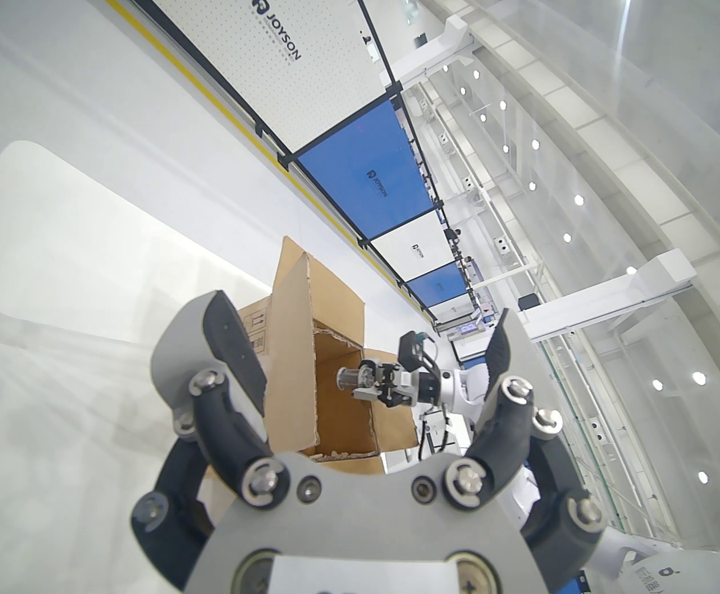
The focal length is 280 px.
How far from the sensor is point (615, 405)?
5.977 m

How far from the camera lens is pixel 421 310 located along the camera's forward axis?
5.508 meters

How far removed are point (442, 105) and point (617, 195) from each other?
4.906 meters

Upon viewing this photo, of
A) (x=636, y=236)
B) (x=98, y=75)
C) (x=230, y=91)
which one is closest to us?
(x=98, y=75)

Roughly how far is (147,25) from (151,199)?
4.193ft

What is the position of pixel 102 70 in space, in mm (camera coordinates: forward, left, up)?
(1141, 1177, 1031)

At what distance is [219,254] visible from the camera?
1414mm

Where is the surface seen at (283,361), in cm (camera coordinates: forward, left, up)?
(32.8, 9.2, -7.7)

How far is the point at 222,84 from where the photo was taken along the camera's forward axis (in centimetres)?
186.4

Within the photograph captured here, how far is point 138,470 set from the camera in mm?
325

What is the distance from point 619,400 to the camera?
595.3cm

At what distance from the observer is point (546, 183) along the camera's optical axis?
20.390 feet

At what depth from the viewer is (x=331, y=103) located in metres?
2.091

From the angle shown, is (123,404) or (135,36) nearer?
(123,404)

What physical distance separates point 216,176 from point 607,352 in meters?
8.569

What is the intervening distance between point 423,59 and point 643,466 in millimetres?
10377

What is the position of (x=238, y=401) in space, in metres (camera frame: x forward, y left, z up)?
(0.084, 0.038, -0.032)

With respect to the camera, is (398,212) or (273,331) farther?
(398,212)

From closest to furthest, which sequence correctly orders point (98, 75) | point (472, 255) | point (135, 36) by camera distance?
point (98, 75), point (135, 36), point (472, 255)

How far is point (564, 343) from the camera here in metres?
6.767

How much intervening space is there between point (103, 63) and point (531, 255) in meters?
7.900

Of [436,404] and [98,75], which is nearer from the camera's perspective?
[436,404]

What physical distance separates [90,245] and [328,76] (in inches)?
86.27
